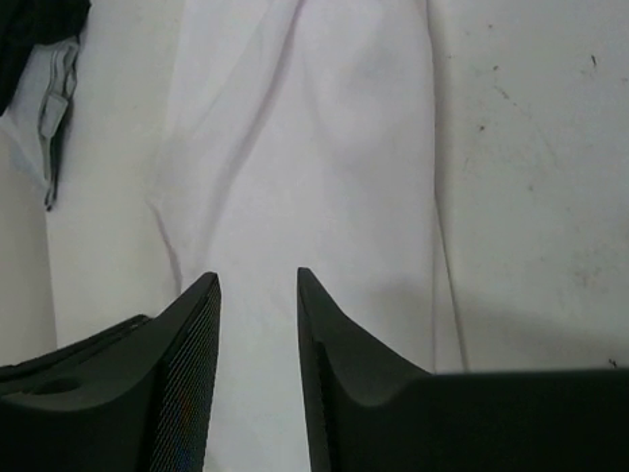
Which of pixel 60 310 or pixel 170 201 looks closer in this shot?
pixel 170 201

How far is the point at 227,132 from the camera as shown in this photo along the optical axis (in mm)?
284

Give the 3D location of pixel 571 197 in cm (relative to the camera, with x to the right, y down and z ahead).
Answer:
(6.7, -1.0, 14.4)

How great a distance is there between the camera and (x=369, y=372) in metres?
0.080

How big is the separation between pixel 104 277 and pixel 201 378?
0.425 metres

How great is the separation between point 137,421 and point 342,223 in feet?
0.522

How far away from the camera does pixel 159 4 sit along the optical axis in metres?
0.340

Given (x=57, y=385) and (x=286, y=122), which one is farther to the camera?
(x=286, y=122)

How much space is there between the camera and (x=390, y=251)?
0.197 meters

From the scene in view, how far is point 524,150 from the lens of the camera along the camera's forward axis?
15.3 cm

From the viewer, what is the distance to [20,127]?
1.842 feet

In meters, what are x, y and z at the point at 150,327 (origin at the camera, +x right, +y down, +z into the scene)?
(-0.032, 0.018, 0.102)

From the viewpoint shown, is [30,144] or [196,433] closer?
[196,433]

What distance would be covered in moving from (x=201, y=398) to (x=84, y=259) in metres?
0.496

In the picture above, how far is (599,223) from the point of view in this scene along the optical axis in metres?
0.139

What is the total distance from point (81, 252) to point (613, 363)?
535mm

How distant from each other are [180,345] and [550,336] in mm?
108

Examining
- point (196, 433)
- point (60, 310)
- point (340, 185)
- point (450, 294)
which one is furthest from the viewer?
point (60, 310)

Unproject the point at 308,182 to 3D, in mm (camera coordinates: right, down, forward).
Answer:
(-3, -23, 231)

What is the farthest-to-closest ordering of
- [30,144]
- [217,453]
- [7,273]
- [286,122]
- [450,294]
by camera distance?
1. [7,273]
2. [30,144]
3. [217,453]
4. [286,122]
5. [450,294]

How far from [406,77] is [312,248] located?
0.281ft

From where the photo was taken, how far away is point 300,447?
0.255 metres

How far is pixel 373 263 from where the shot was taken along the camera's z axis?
0.671 ft
